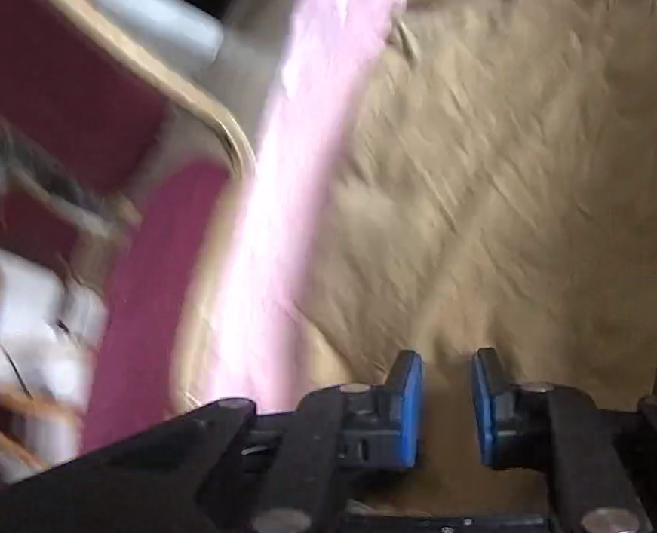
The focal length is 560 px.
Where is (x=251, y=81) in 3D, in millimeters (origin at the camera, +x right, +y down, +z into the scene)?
(-354, -786, 2326)

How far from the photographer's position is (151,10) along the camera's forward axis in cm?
336.7

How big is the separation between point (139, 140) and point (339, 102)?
334 millimetres

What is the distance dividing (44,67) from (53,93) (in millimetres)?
49

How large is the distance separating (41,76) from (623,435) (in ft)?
2.45

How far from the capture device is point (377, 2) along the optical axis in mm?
486

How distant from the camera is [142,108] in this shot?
24.58 inches

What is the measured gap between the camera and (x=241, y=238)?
0.52 meters

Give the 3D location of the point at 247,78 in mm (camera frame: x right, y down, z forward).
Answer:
(-379, -814, 2369)

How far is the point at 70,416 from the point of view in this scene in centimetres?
198.1

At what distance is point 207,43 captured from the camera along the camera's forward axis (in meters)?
3.54

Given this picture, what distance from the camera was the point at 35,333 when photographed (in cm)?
321.7

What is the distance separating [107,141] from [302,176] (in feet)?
1.23

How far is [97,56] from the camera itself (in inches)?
22.33

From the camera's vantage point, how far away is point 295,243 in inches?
17.58

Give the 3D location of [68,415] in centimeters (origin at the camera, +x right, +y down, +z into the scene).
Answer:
(-103.9, 58.0, 197.7)
